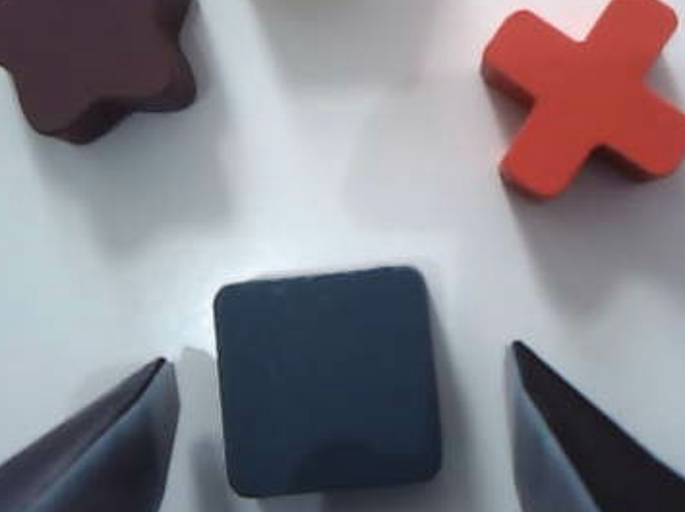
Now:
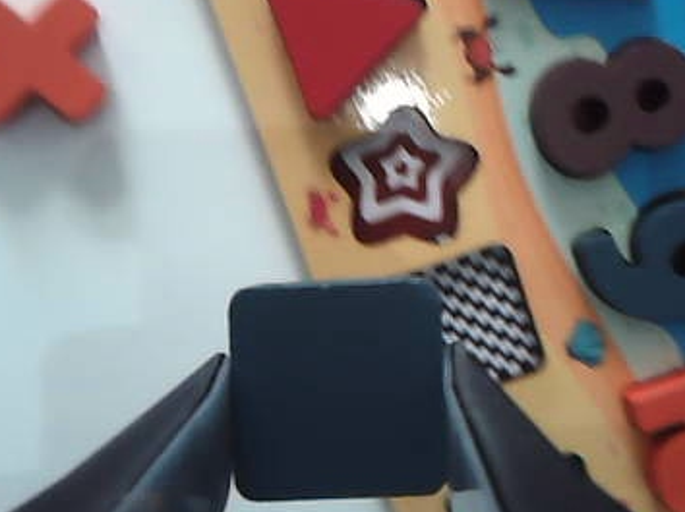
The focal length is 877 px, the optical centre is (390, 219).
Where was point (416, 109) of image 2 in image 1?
out of view
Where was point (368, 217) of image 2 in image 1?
out of view
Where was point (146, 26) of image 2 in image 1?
out of view
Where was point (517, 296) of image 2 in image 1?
out of view
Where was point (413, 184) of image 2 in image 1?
out of view
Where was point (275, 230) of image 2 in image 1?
out of view
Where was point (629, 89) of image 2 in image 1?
out of view
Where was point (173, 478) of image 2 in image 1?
on the gripper
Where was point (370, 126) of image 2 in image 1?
out of view
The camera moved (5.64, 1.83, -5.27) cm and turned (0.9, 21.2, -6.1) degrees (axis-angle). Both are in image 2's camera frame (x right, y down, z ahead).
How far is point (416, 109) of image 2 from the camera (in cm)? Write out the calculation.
Same point in image 1: out of view, so can't triangulate
Estimated depth ≈ 20.1 cm
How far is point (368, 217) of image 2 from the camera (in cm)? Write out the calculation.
Same point in image 1: out of view, so can't triangulate
Estimated depth ≈ 20.5 cm
